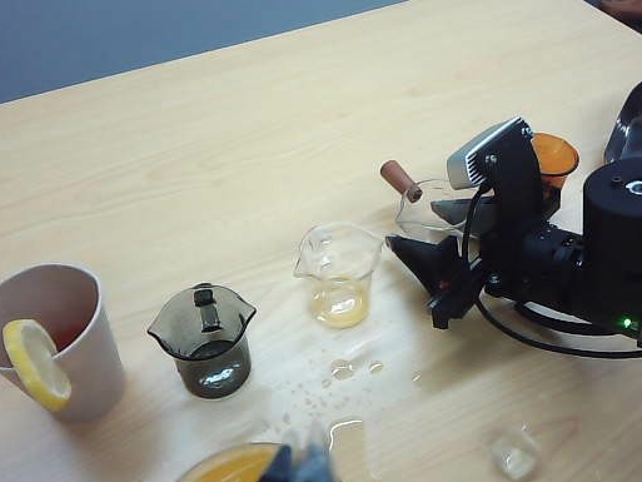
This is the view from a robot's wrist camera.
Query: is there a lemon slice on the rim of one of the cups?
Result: yes, there is
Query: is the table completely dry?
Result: no, there are some drops and a small puddle of liquid on it.
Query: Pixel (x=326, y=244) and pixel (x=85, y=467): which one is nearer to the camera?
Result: pixel (x=85, y=467)
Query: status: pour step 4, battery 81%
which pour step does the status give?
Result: step 4
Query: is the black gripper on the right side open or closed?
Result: it looks open, with its jaws spread apart.
